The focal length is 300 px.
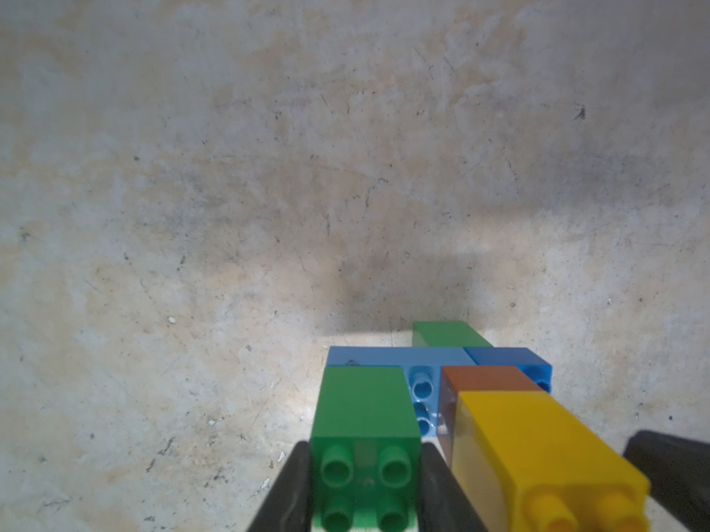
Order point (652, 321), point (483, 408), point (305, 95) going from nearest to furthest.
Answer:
point (483, 408)
point (305, 95)
point (652, 321)

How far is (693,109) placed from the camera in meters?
0.17

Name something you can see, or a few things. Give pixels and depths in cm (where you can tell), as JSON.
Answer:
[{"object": "green brick", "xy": [365, 406]}, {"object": "orange-brown brick", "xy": [490, 380], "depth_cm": 10.3}, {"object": "blue crossbar", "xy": [394, 357]}]

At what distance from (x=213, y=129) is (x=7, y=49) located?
0.322ft

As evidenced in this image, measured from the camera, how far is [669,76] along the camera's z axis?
0.16m

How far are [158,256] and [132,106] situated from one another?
0.234 ft

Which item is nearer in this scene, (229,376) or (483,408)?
(483,408)

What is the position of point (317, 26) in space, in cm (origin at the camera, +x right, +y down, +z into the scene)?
(-1.8, -11.0, 15.3)

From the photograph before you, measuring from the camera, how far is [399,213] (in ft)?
0.55

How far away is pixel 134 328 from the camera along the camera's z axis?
0.17m

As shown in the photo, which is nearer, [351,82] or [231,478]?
[351,82]

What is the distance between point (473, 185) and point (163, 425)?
0.744ft

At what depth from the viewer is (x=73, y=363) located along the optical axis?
171 mm

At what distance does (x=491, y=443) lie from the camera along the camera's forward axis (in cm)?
7.3

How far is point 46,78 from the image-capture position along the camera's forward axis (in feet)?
0.50

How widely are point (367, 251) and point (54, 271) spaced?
0.566 ft

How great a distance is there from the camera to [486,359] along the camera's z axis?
0.12 m

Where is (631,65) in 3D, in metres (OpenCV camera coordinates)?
(0.145, -0.099, 0.161)
